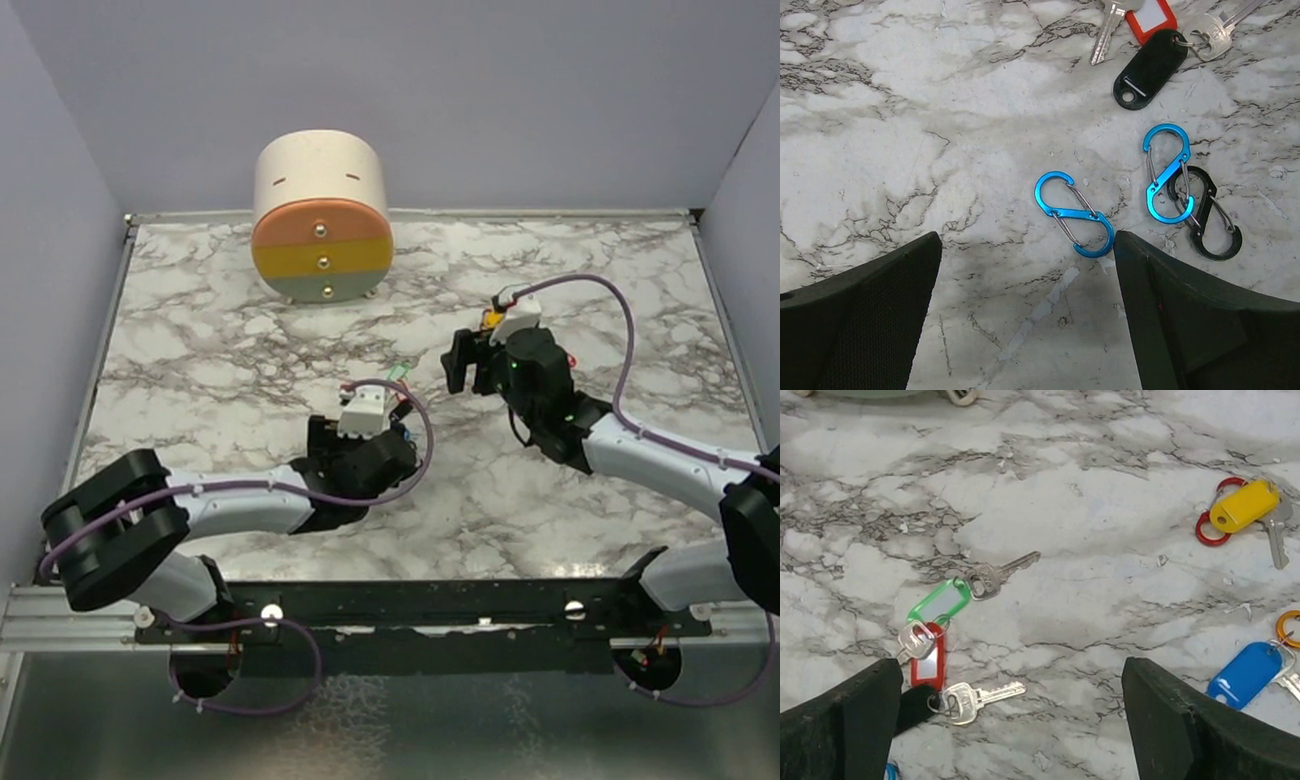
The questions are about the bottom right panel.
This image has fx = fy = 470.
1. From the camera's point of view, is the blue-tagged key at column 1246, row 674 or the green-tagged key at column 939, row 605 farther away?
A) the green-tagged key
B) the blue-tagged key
A
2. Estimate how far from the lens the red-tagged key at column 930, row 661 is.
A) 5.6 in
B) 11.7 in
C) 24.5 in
B
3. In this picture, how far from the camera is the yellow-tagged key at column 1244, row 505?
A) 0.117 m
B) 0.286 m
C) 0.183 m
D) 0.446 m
B
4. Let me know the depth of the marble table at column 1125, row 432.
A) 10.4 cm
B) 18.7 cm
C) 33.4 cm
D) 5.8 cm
C
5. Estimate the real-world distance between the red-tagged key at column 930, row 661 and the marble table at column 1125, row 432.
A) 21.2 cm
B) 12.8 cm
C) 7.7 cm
A
